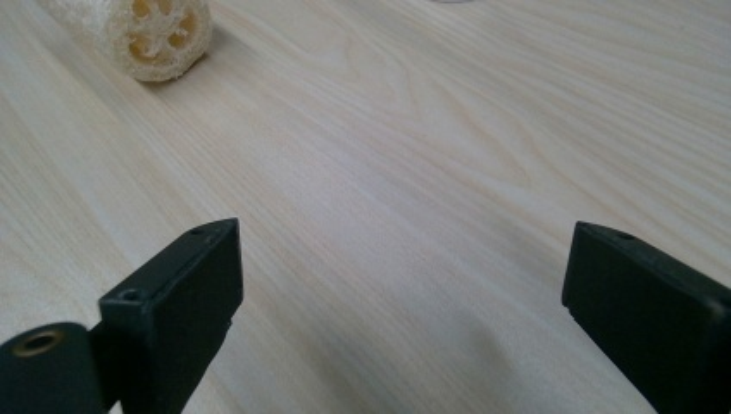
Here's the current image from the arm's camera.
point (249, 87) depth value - 18.2 cm
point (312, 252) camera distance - 13.9 cm
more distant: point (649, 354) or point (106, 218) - Point (106, 218)
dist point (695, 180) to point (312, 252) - 16.1 cm
